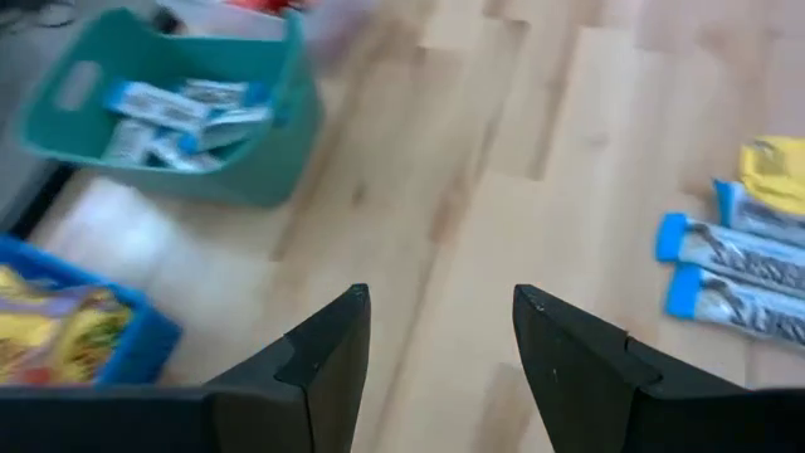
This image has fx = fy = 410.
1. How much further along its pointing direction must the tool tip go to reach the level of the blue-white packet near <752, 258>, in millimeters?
121
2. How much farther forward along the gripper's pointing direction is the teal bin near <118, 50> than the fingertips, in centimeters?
28.0
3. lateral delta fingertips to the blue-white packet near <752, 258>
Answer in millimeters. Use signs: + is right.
193
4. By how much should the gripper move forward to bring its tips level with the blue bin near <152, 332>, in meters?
0.122
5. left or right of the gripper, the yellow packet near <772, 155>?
right
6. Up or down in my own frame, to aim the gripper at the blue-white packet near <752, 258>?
down
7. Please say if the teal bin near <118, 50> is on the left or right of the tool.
left
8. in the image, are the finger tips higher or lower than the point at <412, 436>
higher
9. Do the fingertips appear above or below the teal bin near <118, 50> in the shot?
below
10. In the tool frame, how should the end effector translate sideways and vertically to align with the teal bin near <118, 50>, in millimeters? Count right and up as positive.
[-258, 82]
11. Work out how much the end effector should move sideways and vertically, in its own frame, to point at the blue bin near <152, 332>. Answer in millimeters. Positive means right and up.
[-172, -94]
